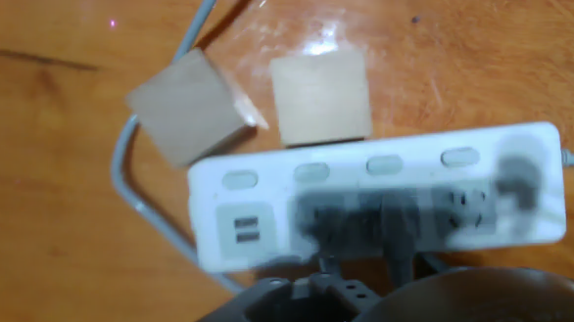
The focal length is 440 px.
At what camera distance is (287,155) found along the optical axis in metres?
0.251

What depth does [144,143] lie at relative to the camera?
293 millimetres

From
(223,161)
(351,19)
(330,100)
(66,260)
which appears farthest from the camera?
(66,260)

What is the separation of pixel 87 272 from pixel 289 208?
0.497 feet

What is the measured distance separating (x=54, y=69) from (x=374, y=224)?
0.741 feet

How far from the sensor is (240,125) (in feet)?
0.781

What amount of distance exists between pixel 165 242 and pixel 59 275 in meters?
0.076

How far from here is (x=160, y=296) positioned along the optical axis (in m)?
0.301

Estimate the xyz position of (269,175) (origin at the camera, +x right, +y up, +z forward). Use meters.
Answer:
(-0.010, -0.008, 0.253)

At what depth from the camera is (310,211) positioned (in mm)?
252

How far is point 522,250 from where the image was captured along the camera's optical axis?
28.0 cm

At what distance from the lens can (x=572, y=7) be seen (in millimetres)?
269

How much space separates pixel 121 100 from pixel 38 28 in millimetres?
70

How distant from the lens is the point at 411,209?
24.7cm

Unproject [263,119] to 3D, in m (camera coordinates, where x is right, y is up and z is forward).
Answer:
(-0.015, 0.027, 0.287)

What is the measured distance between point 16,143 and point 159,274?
0.419 feet

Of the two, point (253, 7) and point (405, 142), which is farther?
point (253, 7)

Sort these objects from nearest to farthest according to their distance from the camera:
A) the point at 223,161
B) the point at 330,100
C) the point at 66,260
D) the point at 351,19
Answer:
1. the point at 330,100
2. the point at 223,161
3. the point at 351,19
4. the point at 66,260

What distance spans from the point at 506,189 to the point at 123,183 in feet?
0.767

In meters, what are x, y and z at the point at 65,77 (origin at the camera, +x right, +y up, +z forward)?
(-0.143, 0.054, 0.293)

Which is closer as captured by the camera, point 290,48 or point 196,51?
point 196,51

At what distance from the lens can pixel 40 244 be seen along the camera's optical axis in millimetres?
303

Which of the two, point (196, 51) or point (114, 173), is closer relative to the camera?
point (196, 51)
